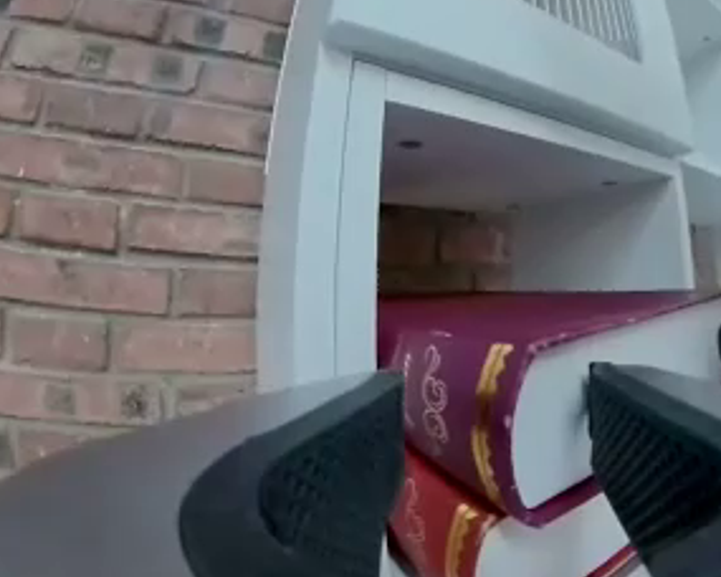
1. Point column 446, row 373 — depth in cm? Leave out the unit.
11.9
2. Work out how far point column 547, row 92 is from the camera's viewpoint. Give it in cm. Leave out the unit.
17.2
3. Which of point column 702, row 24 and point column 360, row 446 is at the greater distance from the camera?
point column 702, row 24
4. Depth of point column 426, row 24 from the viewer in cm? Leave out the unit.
14.6
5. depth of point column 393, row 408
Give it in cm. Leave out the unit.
9.9
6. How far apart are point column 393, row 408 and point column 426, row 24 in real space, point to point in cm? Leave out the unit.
15.7
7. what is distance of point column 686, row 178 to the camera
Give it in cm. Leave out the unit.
29.4
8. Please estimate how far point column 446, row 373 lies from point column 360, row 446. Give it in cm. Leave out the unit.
4.1
